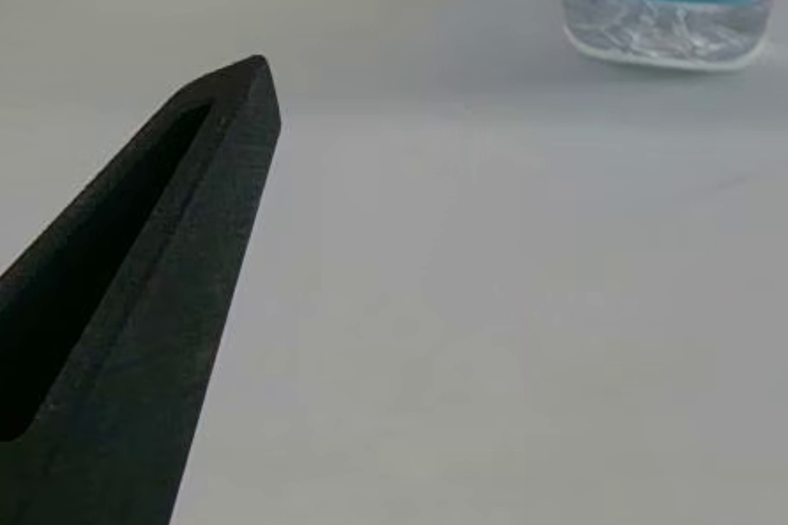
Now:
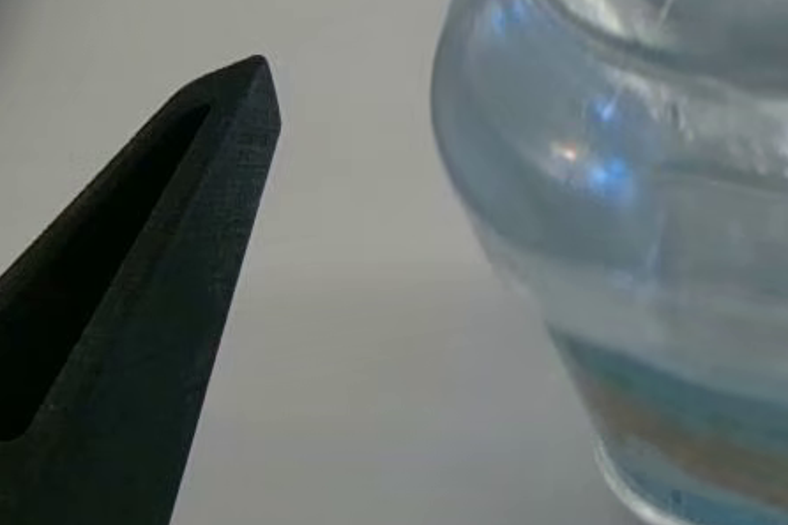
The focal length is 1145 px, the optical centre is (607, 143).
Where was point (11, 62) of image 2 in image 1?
out of view
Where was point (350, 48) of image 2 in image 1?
out of view
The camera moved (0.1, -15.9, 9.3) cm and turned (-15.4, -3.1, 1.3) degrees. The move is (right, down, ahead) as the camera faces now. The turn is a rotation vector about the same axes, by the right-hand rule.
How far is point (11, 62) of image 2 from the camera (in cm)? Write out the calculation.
Same point in image 1: out of view, so can't triangulate
Depth ≈ 24.2 cm
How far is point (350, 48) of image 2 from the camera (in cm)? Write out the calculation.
Same point in image 1: out of view, so can't triangulate
Depth ≈ 23.7 cm
